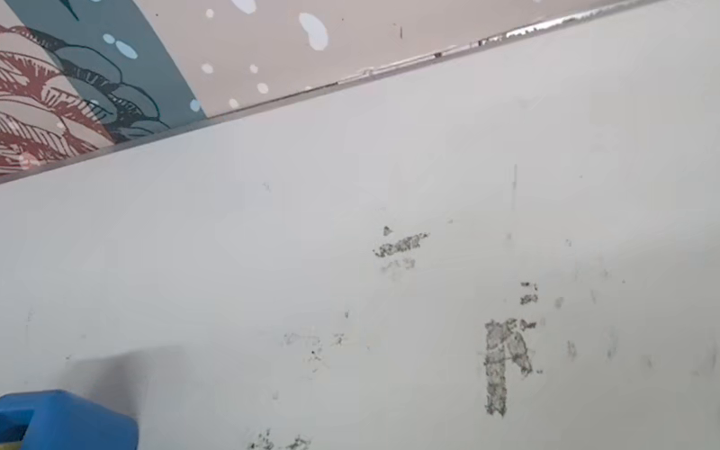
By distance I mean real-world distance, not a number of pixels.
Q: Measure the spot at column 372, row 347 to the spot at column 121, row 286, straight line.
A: around 187 millimeters
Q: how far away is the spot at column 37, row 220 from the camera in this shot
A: around 488 millimeters
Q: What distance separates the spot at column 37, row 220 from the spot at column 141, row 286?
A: around 137 millimeters
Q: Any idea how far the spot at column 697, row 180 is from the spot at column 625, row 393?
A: around 118 millimeters
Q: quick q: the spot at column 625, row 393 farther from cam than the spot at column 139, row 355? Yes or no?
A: no
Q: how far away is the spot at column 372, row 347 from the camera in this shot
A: around 312 millimeters
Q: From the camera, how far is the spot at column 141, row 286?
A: around 404 millimeters
